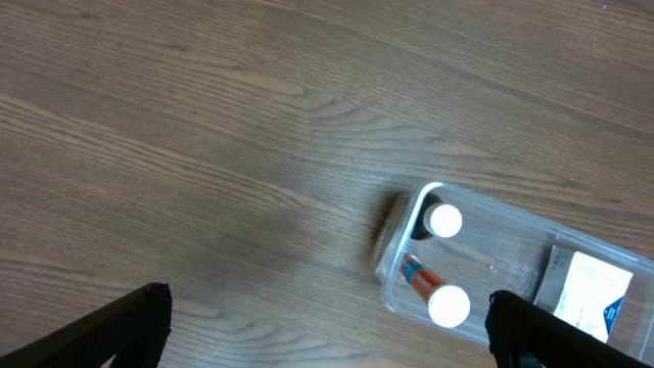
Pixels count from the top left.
gripper tip distance to the container at (488,260) (metres): 0.388
